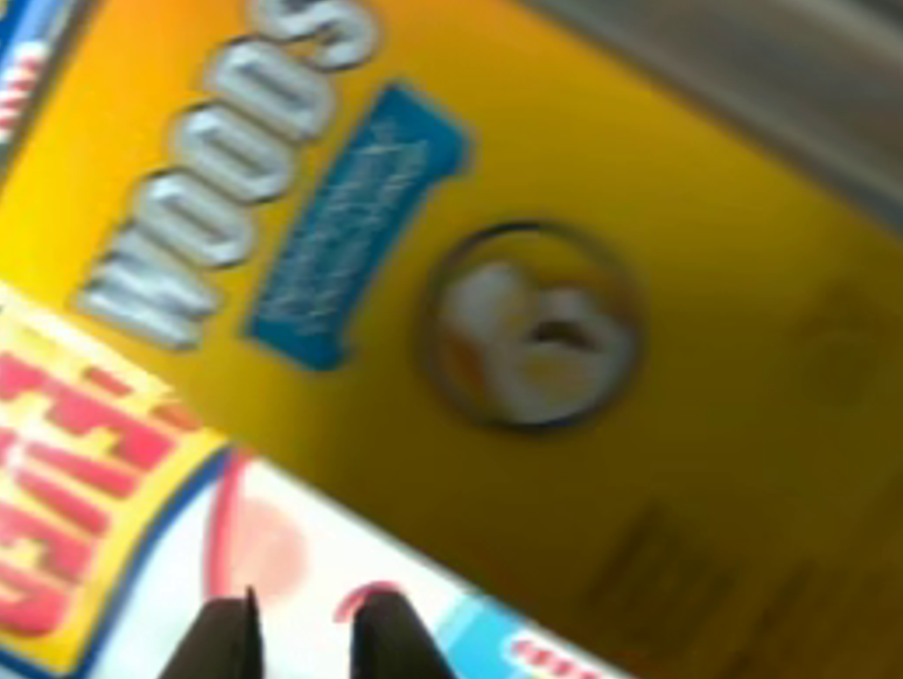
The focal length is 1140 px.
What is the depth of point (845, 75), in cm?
16.3
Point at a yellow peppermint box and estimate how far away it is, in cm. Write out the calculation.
Pixel: (467, 274)
Opposite edges: (626, 664), (885, 232)
Size in the image = √((885 - 626)² + (664 - 232)²) = 504 px
Physical size ≈ 3.7 cm
Distance = focal length × physical size / size in the image = 1140 × 3.7 / 504 = 8.4 cm
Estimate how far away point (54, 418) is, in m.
0.145
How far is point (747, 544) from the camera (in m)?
0.084
